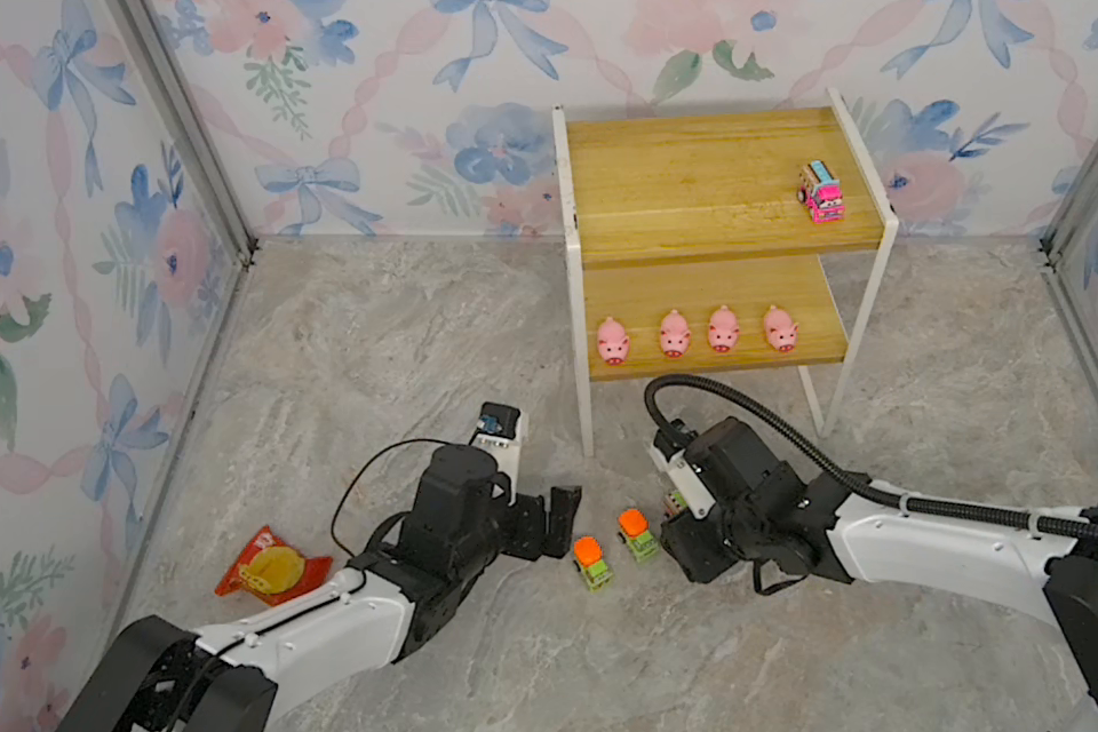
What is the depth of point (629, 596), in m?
0.904
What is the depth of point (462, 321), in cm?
113.5
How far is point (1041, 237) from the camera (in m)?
1.254
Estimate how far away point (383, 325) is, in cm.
113.5
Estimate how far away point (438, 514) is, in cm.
68.8
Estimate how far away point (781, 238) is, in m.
0.774
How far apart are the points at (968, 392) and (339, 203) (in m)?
0.881
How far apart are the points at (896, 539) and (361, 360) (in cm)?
72.7
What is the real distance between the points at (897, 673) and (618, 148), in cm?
59.5
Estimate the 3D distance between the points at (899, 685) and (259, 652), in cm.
63.1
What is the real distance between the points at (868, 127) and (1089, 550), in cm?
73.3
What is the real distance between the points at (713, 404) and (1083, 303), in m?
0.805
